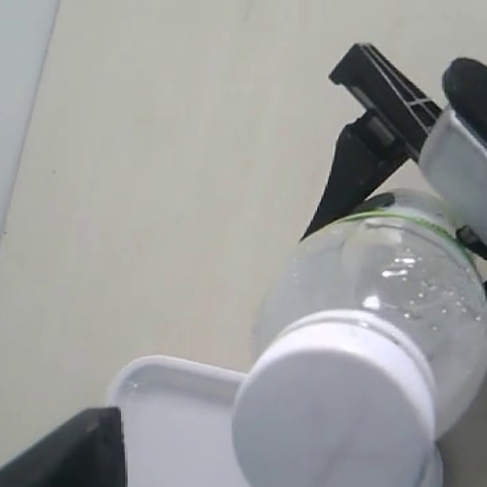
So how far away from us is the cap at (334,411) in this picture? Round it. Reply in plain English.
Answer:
12 centimetres.
